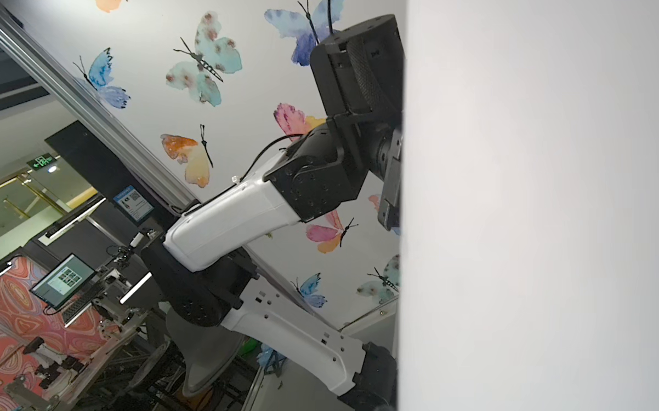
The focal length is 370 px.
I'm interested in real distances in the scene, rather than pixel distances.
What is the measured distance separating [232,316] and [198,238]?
125mm

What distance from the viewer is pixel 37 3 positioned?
27.79 inches

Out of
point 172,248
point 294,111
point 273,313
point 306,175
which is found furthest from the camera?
point 294,111

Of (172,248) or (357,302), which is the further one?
(357,302)

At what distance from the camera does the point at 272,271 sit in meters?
0.877

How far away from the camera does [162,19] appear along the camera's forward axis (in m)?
0.685

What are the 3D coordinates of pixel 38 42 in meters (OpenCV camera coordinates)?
(-0.487, -0.258, 0.734)

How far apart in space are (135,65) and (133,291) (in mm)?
441

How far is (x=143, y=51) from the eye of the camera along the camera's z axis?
0.714m

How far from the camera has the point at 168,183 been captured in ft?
2.637

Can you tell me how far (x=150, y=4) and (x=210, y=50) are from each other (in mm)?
107

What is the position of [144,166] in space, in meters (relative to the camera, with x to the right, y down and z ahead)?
(-0.346, -0.069, 0.784)

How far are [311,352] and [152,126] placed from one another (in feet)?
1.702

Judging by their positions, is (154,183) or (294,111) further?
(154,183)

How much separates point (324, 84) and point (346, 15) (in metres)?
0.405

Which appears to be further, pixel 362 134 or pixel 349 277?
pixel 349 277

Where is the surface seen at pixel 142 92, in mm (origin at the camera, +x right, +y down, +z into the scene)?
(-331, -191, 745)

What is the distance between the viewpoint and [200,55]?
700mm

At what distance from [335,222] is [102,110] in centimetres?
47.5

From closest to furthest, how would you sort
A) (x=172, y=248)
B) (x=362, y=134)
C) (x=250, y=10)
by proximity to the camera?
1. (x=362, y=134)
2. (x=172, y=248)
3. (x=250, y=10)

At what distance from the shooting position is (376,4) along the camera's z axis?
1.979ft

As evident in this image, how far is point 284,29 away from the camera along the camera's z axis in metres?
0.654

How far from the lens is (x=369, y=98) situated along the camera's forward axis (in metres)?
0.263
